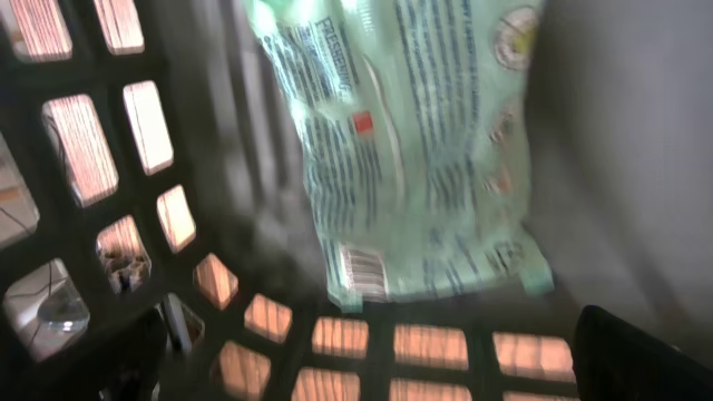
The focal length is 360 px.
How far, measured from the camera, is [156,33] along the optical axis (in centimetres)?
11.0

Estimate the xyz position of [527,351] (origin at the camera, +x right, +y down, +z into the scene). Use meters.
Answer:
(0.060, 0.053, 0.127)

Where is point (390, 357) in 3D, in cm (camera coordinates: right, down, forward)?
(1.2, 5.5, 12.8)

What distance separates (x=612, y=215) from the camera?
124 millimetres

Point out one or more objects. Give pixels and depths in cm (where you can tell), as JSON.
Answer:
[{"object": "grey basket", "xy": [269, 357], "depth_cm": 12.6}, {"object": "green packet", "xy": [412, 146]}]

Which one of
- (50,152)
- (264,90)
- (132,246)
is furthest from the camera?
(264,90)

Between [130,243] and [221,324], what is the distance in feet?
0.14

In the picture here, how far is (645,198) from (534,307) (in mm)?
55

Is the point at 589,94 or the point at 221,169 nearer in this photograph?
the point at 589,94

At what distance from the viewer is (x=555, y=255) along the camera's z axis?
0.437ft

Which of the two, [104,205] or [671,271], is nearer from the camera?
[104,205]

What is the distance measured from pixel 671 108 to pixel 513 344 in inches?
3.58

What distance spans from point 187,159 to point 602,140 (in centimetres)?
13.8

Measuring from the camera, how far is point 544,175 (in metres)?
0.12

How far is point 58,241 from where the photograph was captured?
86 mm

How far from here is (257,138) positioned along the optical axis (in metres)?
0.13

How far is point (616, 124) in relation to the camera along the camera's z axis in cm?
11.2

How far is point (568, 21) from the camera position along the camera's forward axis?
0.10 meters
